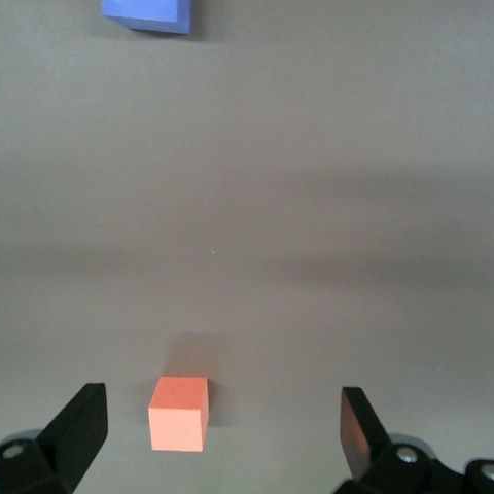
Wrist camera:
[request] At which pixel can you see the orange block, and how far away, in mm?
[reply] (178, 414), 457mm
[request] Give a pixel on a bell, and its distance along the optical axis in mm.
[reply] not in this picture
